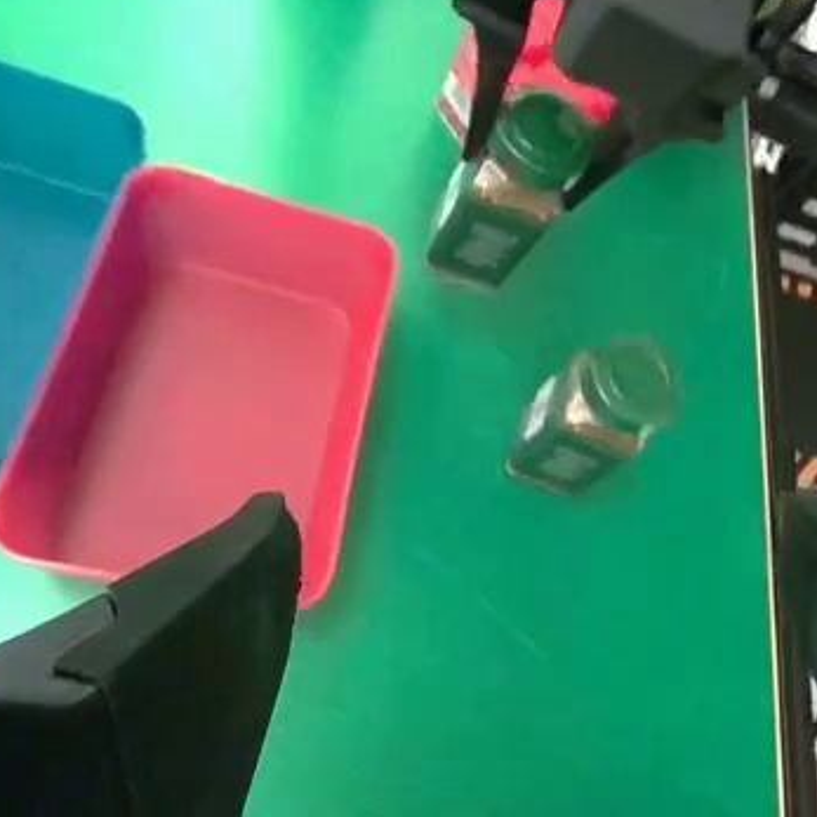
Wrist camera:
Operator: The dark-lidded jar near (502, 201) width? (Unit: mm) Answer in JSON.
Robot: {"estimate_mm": 40}
